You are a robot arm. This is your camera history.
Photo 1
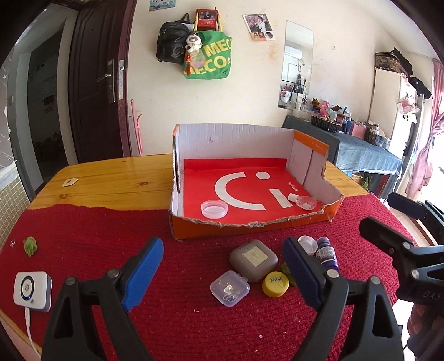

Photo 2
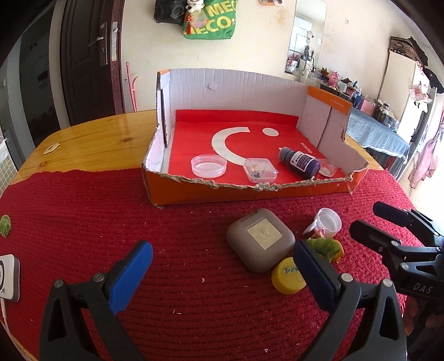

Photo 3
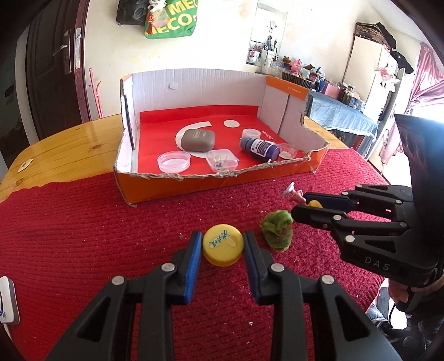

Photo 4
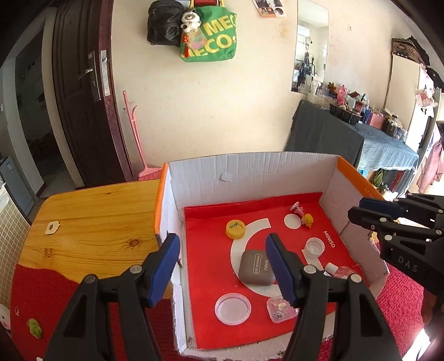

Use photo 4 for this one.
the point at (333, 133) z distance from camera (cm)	79.0
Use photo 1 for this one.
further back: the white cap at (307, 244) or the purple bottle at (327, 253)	white cap
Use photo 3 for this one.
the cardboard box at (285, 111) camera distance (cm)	28.1
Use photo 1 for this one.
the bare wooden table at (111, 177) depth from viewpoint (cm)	35.3
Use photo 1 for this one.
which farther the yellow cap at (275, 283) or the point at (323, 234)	point at (323, 234)
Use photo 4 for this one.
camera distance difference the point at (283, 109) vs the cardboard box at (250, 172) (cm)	88.3
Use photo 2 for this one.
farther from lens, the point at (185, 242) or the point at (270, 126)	point at (270, 126)
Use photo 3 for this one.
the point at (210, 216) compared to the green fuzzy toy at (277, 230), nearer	green fuzzy toy at (277, 230)
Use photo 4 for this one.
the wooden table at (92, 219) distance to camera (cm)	26.8
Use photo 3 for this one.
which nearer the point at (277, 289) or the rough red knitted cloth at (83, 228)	point at (277, 289)
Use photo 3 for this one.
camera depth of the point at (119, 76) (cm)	80.8
